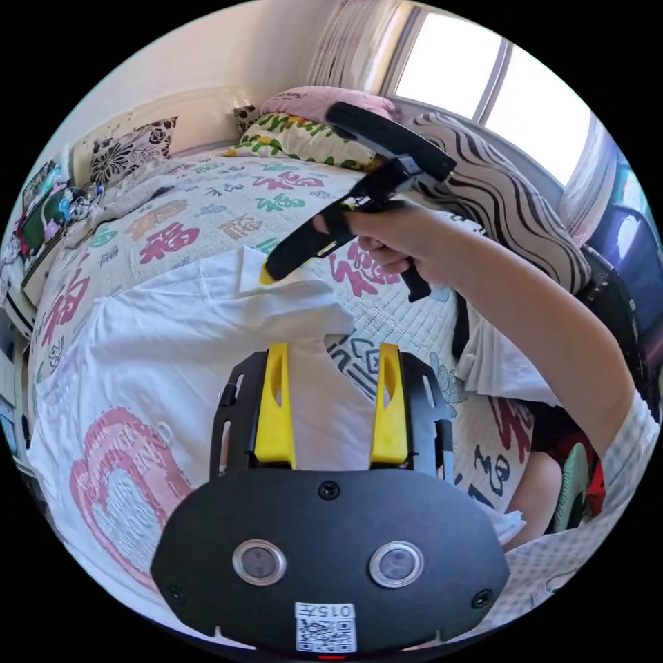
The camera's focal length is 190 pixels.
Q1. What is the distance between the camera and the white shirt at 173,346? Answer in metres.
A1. 0.166 metres.

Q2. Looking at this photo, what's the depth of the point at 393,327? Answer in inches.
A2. 9.2 inches.

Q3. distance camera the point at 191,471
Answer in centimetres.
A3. 11.6 centimetres.

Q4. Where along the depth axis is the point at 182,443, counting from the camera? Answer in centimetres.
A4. 12.5 centimetres.

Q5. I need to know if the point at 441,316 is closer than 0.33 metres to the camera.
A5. Yep.

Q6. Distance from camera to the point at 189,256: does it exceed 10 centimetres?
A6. Yep.

